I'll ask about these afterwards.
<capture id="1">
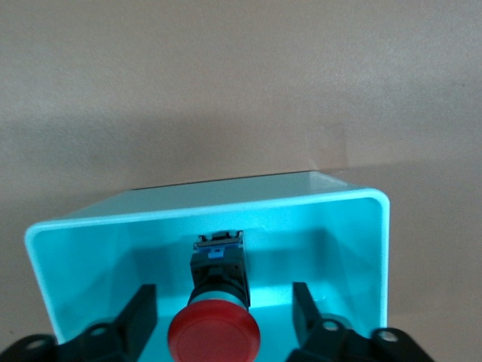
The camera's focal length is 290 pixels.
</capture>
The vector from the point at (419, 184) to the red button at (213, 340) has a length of 15.5 cm.
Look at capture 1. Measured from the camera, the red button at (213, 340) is 11.4 cm away.
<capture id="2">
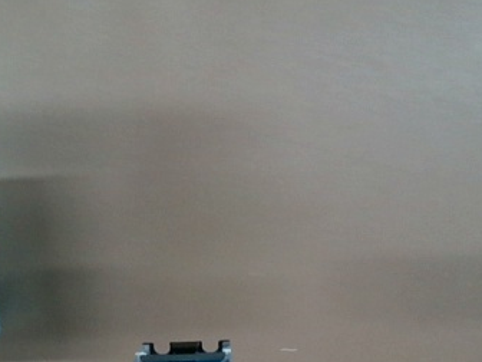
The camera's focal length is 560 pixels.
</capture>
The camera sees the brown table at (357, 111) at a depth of 30.1 cm.
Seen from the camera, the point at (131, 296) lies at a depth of 31.6 cm.
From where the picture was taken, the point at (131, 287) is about 31.6 cm away.
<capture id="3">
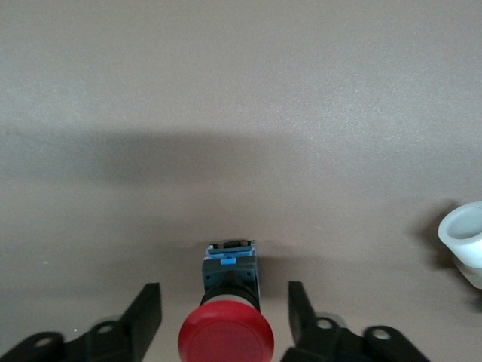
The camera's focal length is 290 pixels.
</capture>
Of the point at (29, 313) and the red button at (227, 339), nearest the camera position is the red button at (227, 339).
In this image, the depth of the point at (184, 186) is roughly 18.3 cm.
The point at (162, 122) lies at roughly 17.7 cm from the camera.
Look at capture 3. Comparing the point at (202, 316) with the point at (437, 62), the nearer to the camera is the point at (202, 316).
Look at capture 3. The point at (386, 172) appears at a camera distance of 18.0 cm.
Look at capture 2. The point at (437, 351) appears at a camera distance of 32.3 cm.
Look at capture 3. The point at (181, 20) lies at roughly 16.7 cm from the camera.
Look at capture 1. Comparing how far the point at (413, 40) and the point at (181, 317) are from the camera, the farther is the point at (413, 40).
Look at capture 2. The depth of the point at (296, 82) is 29.8 cm.
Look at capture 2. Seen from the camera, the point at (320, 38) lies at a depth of 29.4 cm.
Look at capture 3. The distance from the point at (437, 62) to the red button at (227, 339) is 18.7 cm.
